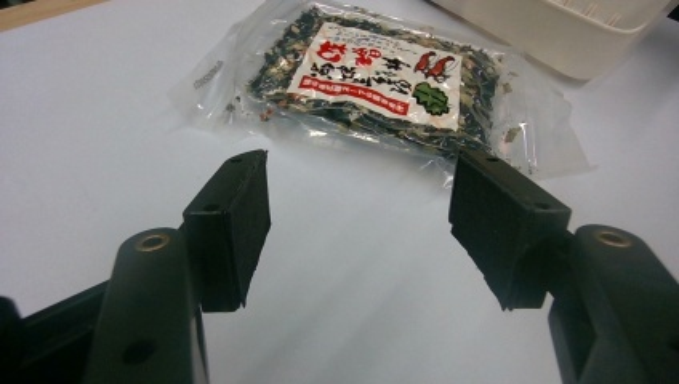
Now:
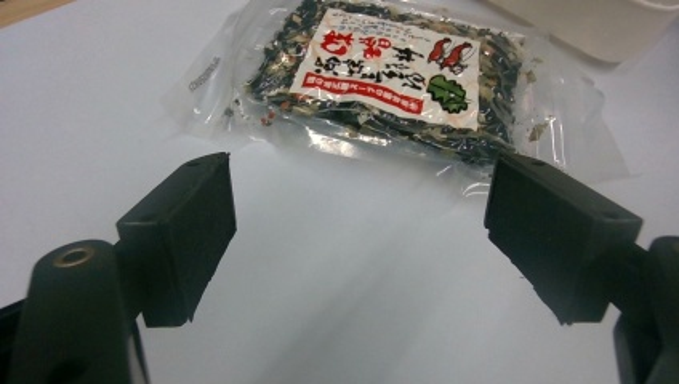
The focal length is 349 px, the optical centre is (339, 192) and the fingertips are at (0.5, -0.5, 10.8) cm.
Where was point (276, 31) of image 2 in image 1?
[276, 39]
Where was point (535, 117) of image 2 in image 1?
[510, 122]
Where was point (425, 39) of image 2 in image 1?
[412, 51]
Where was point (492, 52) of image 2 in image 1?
[473, 65]
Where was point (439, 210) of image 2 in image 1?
[422, 201]
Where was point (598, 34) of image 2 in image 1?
[567, 53]
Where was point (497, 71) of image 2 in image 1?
[477, 82]
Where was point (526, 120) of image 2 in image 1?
[502, 125]
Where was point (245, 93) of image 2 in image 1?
[246, 92]
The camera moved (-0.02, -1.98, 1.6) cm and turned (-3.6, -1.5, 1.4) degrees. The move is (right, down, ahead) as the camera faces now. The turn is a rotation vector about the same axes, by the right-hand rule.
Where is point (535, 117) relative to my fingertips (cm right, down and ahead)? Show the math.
Same point in image 1: (510, 122)
Lens distortion: small
Corrected for the turn = (510, 122) rotated by (3.6, 1.5, -1.4) degrees = (522, 93)
Parallax in y = 93 - 117 = -24 px
Pixels from centre = 93 - 192 = -99 px
Depth = (focal length * move down - pixels from centre * move ahead) / parallax = (349 * (-1.98) - (-99) * 1.6) / (-24) = (-691.02 - (-158.4)) / (-24) = -532.62 / (-24) = 22.2 cm
Right of the camera = (x - centre x) * depth / focal length = (535 - 339) * 22.2 / 349 = 12.5 cm
Down from the camera = (y - centre y) * depth / focal length = (117 - 192) * 22.2 / 349 = -4.8 cm
Offset = (right, down, depth) - fingertips = (12.5, -4.8, 22.2) - (0.5, -0.5, 10.8) = (12.0, -4.3, 11.4) cm
Between the fingers? no
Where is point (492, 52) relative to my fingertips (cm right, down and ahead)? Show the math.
Same point in image 1: (473, 65)
Lens distortion: small
Corrected for the turn = (473, 65) rotated by (3.6, 1.5, -1.4) degrees = (484, 35)
Parallax in y = 35 - 52 = -17 px
Pixels from centre = 35 - 192 = -157 px
Depth = (focal length * move down - pixels from centre * move ahead) / parallax = (349 * (-1.98) - (-157) * 1.6) / (-17) = (-691.02 - (-251.2)) / (-17) = -439.82 / (-17) = 25.9 cm
Right of the camera ≈ 11.5 cm
Down from the camera ≈ -10.5 cm
Offset = (right, down, depth) - fingertips = (11.5, -10.5, 25.9) - (0.5, -0.5, 10.8) = (11.0, -10.0, 15.1) cm
Between the fingers? no
